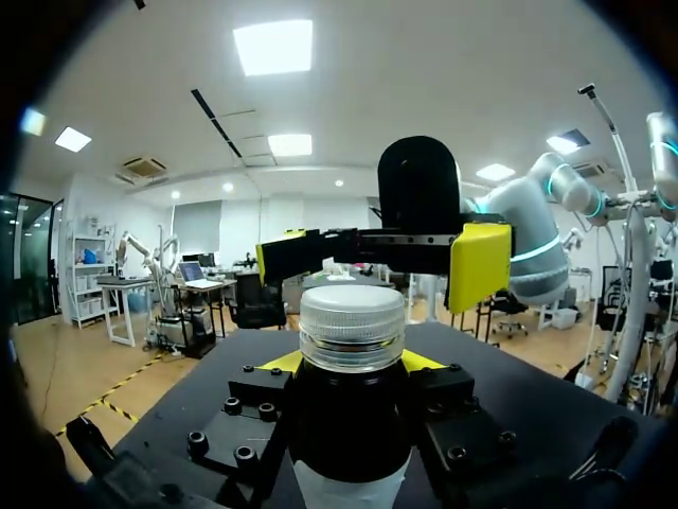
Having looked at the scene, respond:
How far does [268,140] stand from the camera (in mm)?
2256

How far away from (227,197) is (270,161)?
1.674 metres

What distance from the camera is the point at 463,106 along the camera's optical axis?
5.241ft

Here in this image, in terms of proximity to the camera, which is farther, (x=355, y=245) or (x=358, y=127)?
(x=358, y=127)

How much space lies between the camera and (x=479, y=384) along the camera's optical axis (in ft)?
1.011

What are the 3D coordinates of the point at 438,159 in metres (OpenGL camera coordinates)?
(0.077, 0.084, -0.161)

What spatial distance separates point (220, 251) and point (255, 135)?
2705mm

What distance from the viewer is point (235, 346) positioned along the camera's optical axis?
1.628 feet

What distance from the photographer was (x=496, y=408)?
0.225 meters

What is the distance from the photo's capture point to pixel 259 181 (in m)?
3.383

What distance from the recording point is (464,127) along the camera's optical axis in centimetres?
196.8

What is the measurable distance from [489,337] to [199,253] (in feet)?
17.446

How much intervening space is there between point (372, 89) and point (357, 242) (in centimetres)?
201.9

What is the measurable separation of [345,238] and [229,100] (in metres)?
2.183

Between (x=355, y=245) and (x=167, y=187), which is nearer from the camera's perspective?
(x=355, y=245)

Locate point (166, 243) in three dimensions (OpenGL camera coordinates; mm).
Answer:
(-2351, 232, -2266)

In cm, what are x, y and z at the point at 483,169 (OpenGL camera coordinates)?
(228.5, 152.0, -298.7)

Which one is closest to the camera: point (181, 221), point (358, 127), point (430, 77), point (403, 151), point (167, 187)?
point (403, 151)

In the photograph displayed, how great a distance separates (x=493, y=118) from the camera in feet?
5.420

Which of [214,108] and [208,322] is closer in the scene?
[214,108]

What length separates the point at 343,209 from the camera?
4.321m

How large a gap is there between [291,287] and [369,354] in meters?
3.331

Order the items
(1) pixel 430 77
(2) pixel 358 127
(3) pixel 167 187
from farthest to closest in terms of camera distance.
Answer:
(3) pixel 167 187 → (2) pixel 358 127 → (1) pixel 430 77
